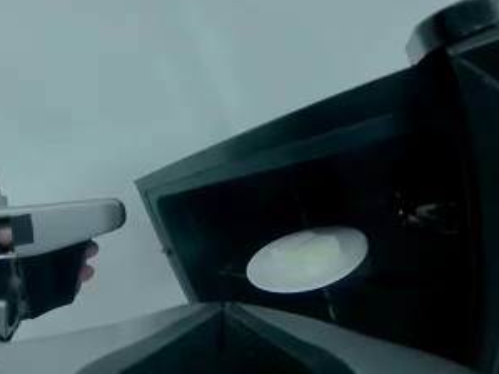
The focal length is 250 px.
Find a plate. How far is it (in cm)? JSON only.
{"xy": [351, 249], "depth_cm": 26.9}
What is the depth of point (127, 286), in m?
0.630
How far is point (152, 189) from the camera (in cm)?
31.8
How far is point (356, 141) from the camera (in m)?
0.143
